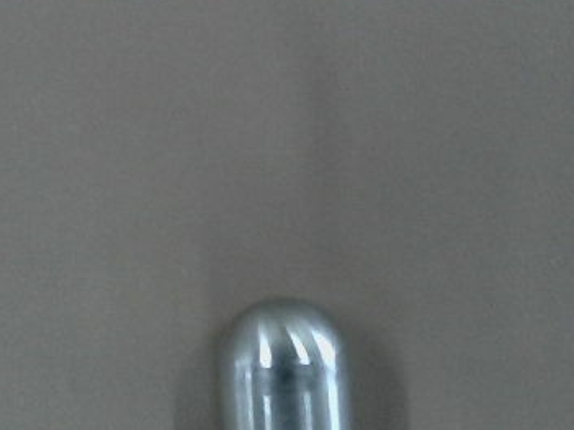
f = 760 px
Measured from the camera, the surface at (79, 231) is fifteen centimetres away.
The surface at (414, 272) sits fifteen centimetres from the camera.
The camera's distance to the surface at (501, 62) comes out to fifteen centimetres.
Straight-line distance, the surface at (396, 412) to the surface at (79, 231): eight centimetres.
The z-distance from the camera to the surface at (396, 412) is sixteen centimetres.
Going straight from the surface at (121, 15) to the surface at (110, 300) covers five centimetres.
